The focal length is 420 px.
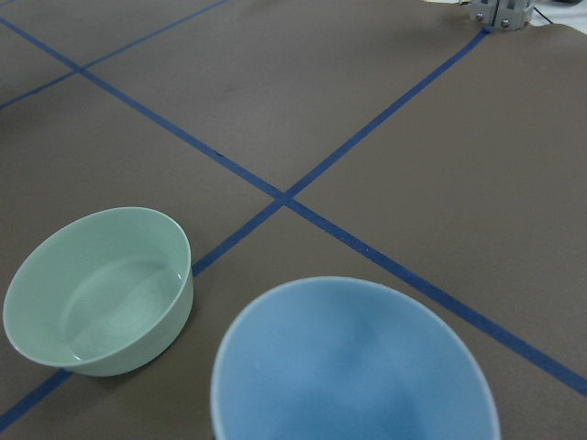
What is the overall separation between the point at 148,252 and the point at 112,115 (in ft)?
0.778

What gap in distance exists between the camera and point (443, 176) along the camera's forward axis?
1.188ft

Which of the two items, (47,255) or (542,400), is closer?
(542,400)

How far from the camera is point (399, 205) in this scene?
34.5 cm

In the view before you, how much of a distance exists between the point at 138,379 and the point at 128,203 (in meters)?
0.169

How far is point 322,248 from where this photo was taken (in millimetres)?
324

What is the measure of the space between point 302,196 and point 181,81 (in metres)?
0.262

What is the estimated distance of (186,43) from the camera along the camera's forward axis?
591mm

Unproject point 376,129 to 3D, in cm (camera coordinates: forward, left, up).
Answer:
(41.5, -8.1, 8.7)

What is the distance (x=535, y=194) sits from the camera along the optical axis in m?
0.337

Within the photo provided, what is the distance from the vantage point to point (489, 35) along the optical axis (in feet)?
1.681

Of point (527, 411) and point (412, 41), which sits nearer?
point (527, 411)

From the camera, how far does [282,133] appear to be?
0.428 m

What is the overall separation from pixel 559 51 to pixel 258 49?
0.355 meters

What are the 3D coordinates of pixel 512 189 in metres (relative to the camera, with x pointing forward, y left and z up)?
(0.343, -0.177, 0.024)

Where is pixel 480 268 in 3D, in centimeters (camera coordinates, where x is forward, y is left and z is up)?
(29.7, -13.1, -3.5)

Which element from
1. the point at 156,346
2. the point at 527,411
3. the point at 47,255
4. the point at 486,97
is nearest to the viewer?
the point at 527,411

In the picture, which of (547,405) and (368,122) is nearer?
(547,405)

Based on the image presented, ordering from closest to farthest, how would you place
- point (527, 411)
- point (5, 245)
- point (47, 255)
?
point (527, 411)
point (47, 255)
point (5, 245)

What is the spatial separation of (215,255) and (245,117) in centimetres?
18.3

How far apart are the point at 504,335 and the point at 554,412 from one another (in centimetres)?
4.8

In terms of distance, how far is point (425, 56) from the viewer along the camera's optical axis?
49.6 cm

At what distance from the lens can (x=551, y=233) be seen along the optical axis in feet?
1.018
